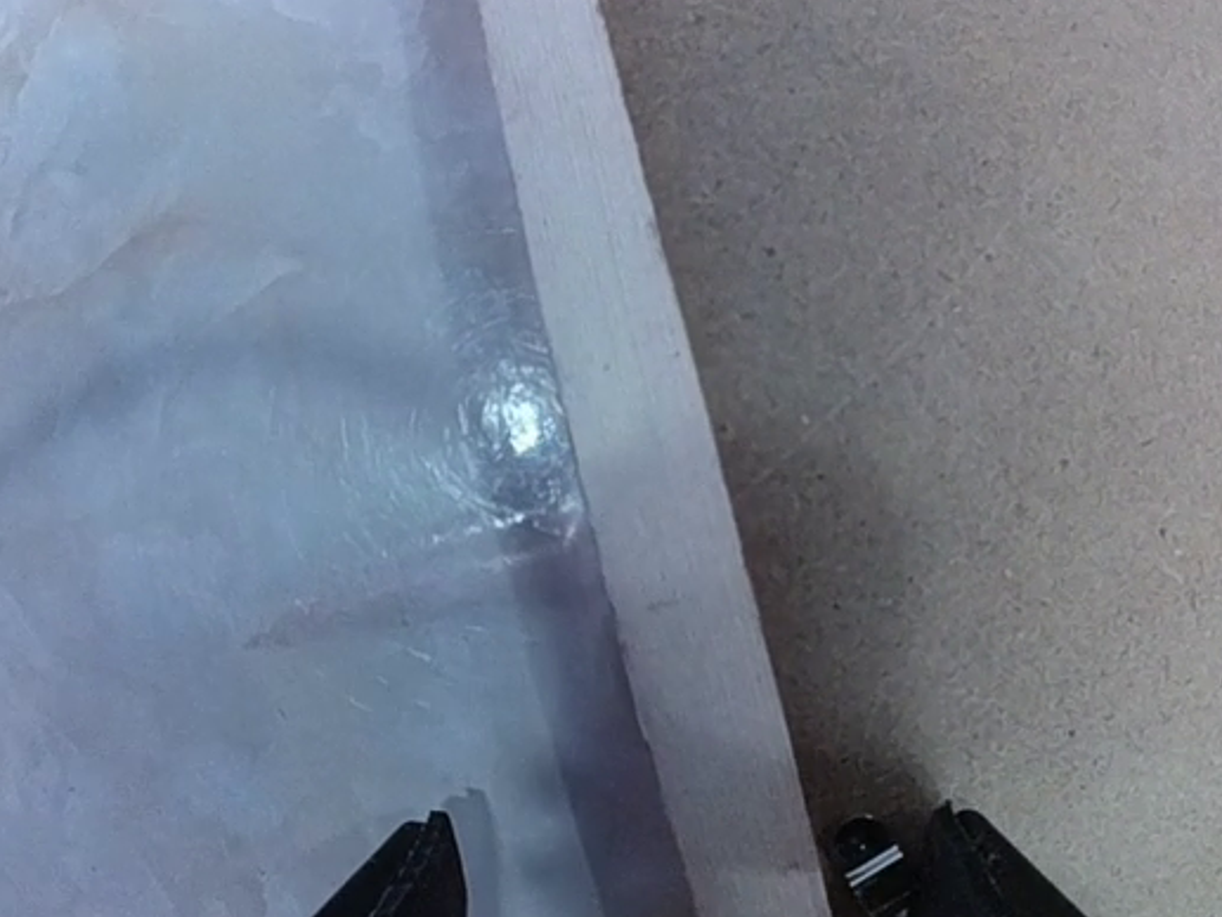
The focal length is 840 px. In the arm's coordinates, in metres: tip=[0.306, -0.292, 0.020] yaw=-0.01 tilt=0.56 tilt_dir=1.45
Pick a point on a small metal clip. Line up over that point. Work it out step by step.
Small metal clip: pixel (871, 868)
Going straight down, the gripper lands at: (681, 829)
Error right in the picture ≈ 0.024 m
Error up in the picture ≈ -0.004 m
Picture right, in the arm's axes = (cos(yaw), sin(yaw)) = (cos(-0.01), sin(-0.01)) = (1.000, -0.010)
Picture up, in the arm's axes = (-sin(yaw), cos(yaw)) = (0.010, 1.000)
Move = error right × picture right + error up × picture up = 0.024 × (1.000, -0.010) + (-0.004) × (0.010, 1.000) = (0.024, -0.004) m
Goal = tip + move = (0.306, -0.292) + (0.024, -0.004) = (0.330, -0.296) m
Length of the move = √(0.024² + (-0.004)²) = 0.024 m
Already lined up (within 0.02 m)? 0.024 ≥ 0.02, so no
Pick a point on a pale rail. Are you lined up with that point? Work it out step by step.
Pale rail: pixel (632, 424)
Going straight down, the gripper lands at: (681, 829)
Error right in the picture ≈ -0.006 m
Error up in the picture ≈ 0.053 m
Picture right, in the arm's axes = (cos(yaw), sin(yaw)) = (cos(-0.01), sin(-0.01)) = (1.000, -0.010)
Picture up, in the arm's axes = (-sin(yaw), cos(yaw)) = (0.010, 1.000)
Move = error right × picture right + error up × picture up = -0.006 × (1.000, -0.010) + 0.053 × (0.010, 1.000) = (-0.005, 0.053) m
Goal = tip + move = (0.306, -0.292) + (-0.005, 0.053) = (0.301, -0.239) m
Length of the move = √((-0.005)² + 0.053²) = 0.053 m
Lined up (within 0.02 m)? 0.053 ≥ 0.02, so no
